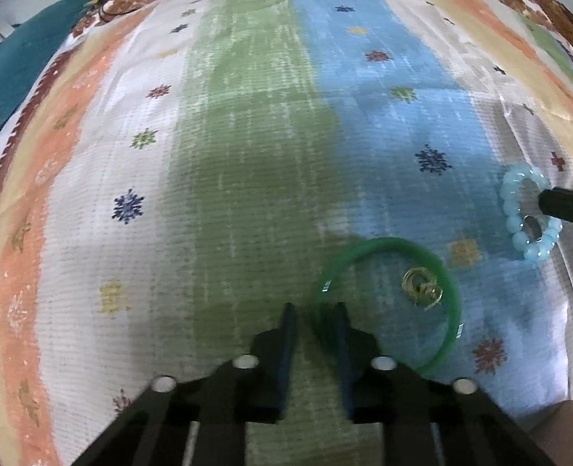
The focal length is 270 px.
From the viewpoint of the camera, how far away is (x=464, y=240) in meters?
0.121

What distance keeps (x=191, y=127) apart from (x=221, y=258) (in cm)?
9.8

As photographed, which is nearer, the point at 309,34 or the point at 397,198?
the point at 397,198

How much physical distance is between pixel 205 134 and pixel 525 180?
220mm

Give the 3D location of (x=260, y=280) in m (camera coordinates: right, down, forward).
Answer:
(-0.012, 0.022, 0.122)

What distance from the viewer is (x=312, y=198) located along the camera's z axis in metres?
0.137

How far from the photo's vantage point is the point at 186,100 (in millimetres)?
176

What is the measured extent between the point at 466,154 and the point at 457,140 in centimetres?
1.2

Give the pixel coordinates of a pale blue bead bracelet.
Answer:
(512,222)

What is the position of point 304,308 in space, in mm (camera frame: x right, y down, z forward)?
(8, 34, 116)

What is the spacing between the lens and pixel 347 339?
0.285 feet

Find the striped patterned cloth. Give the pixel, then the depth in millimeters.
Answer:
[244,135], 157 millimeters

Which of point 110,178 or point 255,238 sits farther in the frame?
point 110,178

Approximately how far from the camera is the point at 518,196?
12.4 cm

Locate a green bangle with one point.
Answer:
(397, 244)

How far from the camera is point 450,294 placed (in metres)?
0.111

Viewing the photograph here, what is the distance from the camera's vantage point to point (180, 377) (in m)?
0.103

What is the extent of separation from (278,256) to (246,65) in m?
0.162

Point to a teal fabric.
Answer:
(0, 74)

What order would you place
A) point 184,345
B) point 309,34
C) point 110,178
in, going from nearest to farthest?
1. point 184,345
2. point 110,178
3. point 309,34

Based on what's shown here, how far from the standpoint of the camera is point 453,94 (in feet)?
0.521
